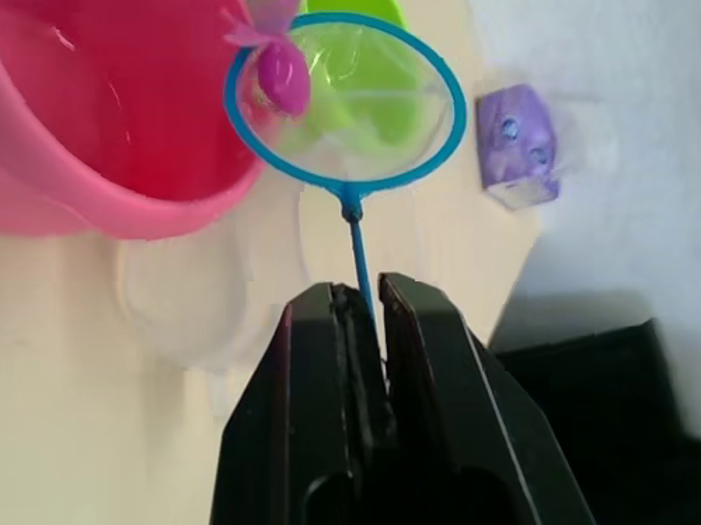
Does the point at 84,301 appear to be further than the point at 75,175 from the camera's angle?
Yes

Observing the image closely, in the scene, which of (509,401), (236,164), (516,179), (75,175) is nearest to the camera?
(509,401)

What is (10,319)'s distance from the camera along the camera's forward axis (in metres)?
0.21

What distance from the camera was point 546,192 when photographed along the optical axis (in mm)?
730

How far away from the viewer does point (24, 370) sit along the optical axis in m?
0.21

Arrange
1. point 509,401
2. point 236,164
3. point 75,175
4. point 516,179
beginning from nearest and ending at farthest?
point 509,401 < point 75,175 < point 236,164 < point 516,179

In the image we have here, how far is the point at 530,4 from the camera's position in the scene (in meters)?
0.69

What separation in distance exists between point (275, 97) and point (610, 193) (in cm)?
72.1

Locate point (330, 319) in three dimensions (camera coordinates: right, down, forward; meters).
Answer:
(-0.003, 0.008, 0.076)

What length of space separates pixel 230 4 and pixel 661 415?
856 mm

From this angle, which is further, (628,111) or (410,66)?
(628,111)

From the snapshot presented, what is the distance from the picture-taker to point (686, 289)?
818 millimetres

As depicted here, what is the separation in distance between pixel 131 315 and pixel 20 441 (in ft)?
0.22

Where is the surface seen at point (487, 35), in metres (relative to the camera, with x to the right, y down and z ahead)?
(0.179, -0.299, 0.722)

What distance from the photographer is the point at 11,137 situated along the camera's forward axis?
0.444 ft

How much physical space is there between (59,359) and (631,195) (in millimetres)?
759

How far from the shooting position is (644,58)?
26.54 inches

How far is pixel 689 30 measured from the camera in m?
0.64

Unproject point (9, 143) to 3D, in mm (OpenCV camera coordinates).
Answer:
(-89, -31, 137)

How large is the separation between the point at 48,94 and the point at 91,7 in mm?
40

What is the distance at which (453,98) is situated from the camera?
17.9 cm

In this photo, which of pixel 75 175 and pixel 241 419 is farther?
pixel 75 175
